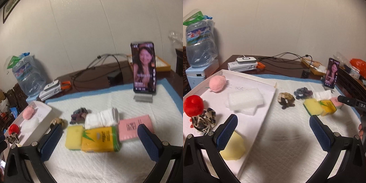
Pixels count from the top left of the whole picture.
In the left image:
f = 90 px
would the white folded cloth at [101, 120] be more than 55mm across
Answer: nope
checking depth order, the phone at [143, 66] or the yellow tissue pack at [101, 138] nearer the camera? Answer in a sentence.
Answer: When the phone at [143, 66] and the yellow tissue pack at [101, 138] are compared by distance to the camera, the closer is the yellow tissue pack.
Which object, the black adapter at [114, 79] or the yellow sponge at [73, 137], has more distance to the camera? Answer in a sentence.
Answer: Of the black adapter at [114, 79] and the yellow sponge at [73, 137], the one sitting further away is the black adapter.
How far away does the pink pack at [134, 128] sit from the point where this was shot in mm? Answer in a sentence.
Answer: In this image, the depth of the pink pack at [134, 128] is roughly 159mm.
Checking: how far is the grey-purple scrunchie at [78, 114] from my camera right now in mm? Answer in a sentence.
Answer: From the viewpoint of this photo, the grey-purple scrunchie at [78, 114] is 237mm away.
